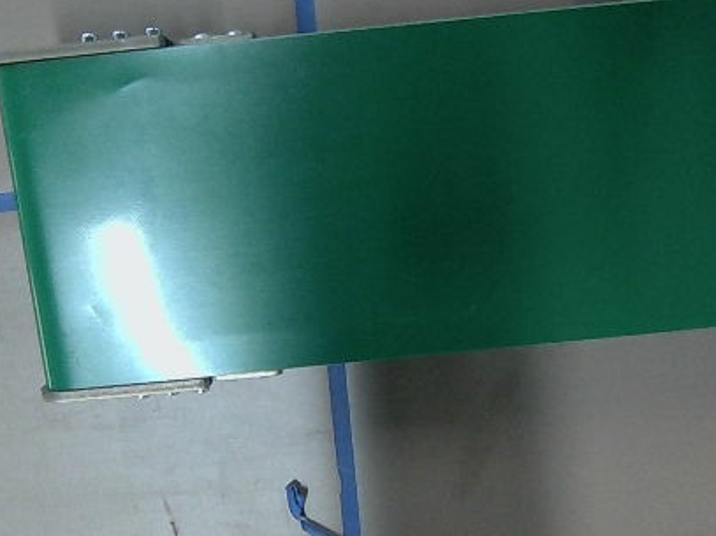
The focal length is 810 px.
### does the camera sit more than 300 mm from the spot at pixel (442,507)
Yes.

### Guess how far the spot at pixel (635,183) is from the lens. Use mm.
368

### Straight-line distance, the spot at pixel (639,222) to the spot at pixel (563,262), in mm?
38

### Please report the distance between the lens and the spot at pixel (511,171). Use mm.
367

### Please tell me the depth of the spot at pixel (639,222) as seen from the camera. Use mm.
370

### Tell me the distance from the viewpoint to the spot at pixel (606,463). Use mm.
464

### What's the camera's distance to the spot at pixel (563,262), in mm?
372

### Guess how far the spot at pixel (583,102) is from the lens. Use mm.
363

